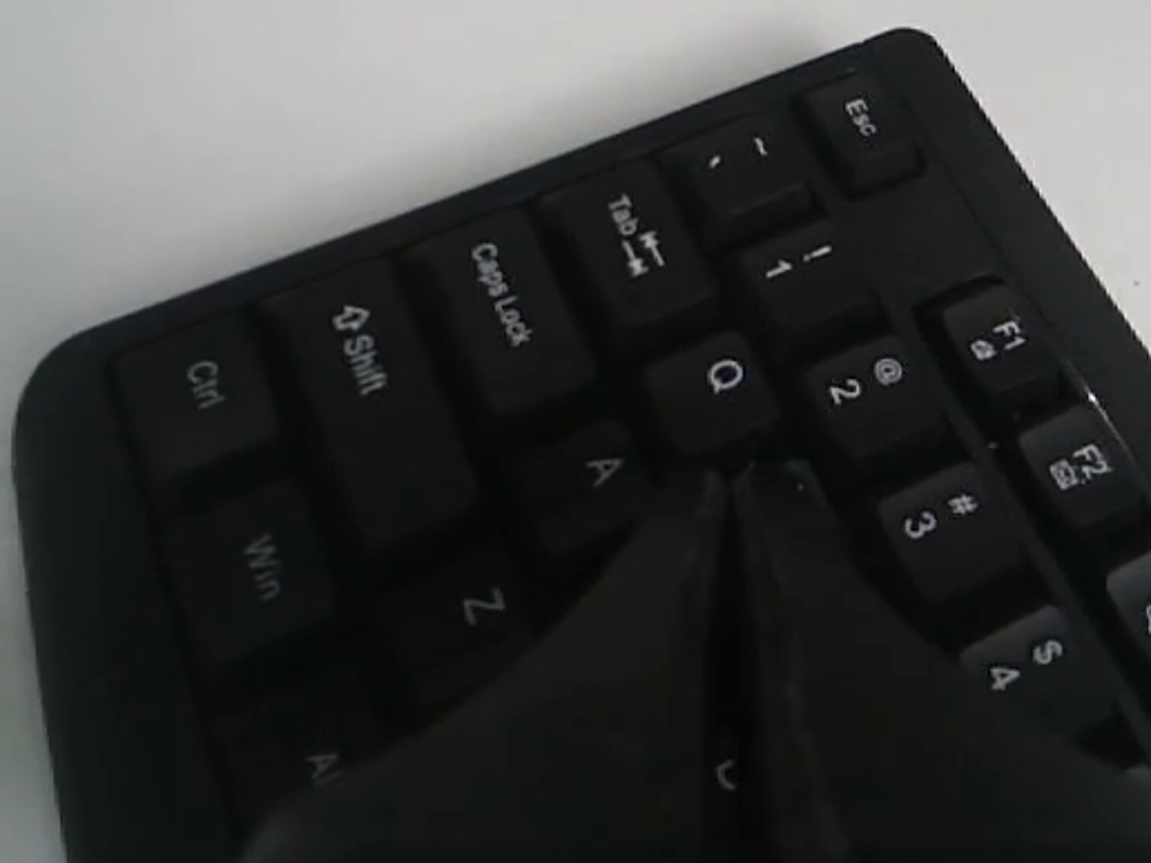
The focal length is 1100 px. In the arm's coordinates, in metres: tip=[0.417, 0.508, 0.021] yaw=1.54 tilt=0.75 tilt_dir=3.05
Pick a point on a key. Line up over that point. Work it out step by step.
Key: at (605, 471)
Where the gripper would land: (709, 631)
Gap right in the image: about -0.015 m
Gap up in the image: about 0.017 m
Image right, in the arm's axes = (cos(yaw), sin(yaw)) = (cos(1.54), sin(1.54)) = (0.031, 1.000)
Image up, in the arm's axes = (-sin(yaw), cos(yaw)) = (-1.000, 0.031)
Move = gap right * image right + gap up * image up = -0.015 * (0.031, 1.000) + 0.017 * (-1.000, 0.031) = (-0.017, -0.014) m
Goal = tip + move = (0.417, 0.508) + (-0.017, -0.014) = (0.400, 0.494) m
Length of the move = sqrt((-0.017)^2 + (-0.014)^2) = 0.022 m
Lined up before the move (within 0.02 m)? 0.022 >= 0.02, so no
